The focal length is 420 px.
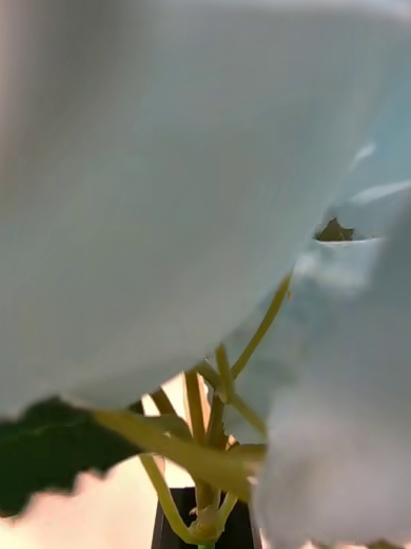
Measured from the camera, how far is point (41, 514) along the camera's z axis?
478 millimetres

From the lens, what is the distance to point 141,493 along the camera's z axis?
413 millimetres

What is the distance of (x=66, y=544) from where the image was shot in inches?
17.13

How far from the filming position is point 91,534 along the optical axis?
0.423 m

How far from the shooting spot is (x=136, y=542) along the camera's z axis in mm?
389

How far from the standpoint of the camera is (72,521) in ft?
1.462
